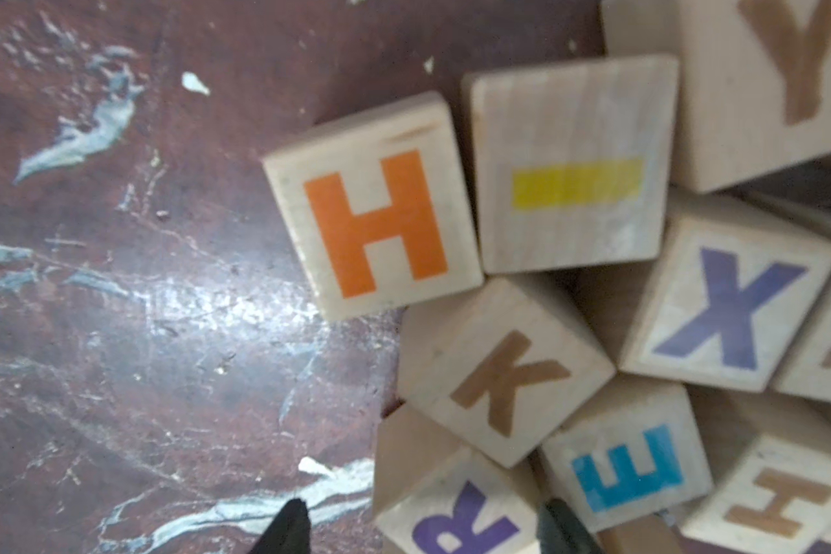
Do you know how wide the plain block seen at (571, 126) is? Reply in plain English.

29 millimetres

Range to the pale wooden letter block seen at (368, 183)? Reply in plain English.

Estimated at 68 millimetres.

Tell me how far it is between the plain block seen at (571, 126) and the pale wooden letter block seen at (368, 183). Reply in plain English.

32 millimetres or so.

